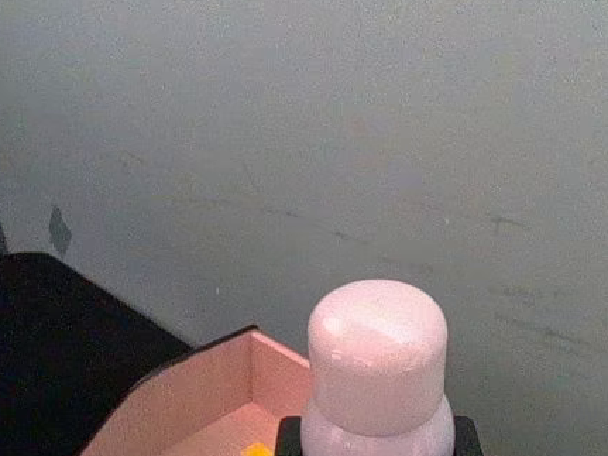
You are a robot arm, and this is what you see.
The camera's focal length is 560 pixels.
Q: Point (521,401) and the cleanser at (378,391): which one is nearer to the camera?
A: cleanser at (378,391)
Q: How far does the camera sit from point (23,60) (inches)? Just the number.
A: 27.6
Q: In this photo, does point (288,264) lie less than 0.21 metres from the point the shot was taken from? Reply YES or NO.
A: NO.
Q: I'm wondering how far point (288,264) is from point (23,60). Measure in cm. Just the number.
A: 46.4
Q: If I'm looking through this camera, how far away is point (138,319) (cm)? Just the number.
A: 64.0
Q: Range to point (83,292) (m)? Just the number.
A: 0.698
